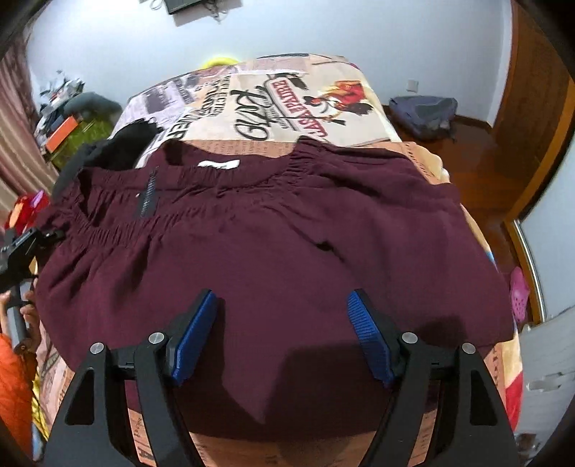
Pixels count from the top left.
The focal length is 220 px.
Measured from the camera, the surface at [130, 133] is 0.301 metres away.
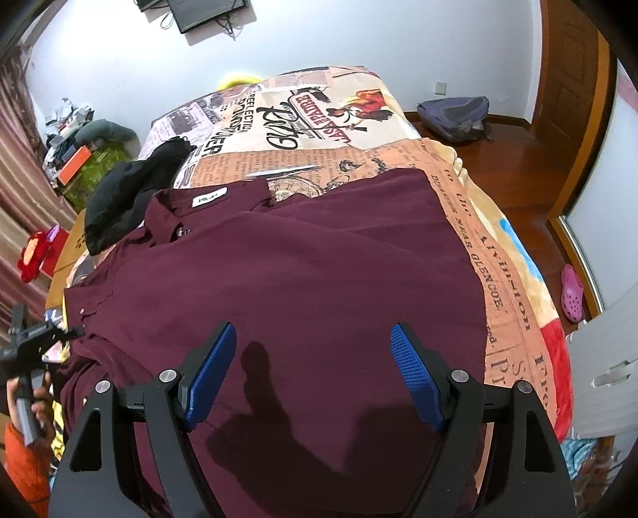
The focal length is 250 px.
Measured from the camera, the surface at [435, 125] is 1.100 metres away.
